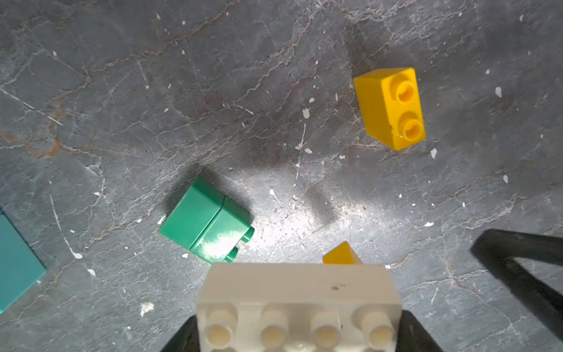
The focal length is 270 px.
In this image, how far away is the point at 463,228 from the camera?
0.606 ft

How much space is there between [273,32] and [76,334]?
0.212 m

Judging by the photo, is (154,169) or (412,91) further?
(154,169)

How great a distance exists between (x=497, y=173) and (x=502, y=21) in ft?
0.284

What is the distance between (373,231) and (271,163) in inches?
3.20

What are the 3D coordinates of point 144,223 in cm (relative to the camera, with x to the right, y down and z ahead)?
(-7.9, 2.6, 16.6)

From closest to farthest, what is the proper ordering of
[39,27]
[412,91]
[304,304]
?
[304,304] → [412,91] → [39,27]

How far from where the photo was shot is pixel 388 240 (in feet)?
0.598

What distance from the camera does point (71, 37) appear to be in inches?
5.30

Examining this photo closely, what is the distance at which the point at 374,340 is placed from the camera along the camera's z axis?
8.1 centimetres

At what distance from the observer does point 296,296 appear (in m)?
0.083

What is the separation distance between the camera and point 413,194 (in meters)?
0.174

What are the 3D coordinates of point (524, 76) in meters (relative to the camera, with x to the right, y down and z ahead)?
(0.146, -0.056, 0.156)

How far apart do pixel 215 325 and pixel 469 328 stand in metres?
0.230

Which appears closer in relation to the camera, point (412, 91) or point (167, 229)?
point (412, 91)

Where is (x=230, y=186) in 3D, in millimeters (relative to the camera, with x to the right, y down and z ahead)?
(-29, 6, 163)

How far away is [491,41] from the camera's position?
14.8 cm

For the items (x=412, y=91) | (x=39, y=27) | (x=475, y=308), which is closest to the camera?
(x=412, y=91)

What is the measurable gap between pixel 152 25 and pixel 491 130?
0.200 metres

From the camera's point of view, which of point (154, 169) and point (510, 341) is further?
point (510, 341)

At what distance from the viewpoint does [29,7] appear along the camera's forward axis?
5.12 inches

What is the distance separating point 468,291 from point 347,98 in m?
0.171

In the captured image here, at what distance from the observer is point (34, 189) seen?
155mm
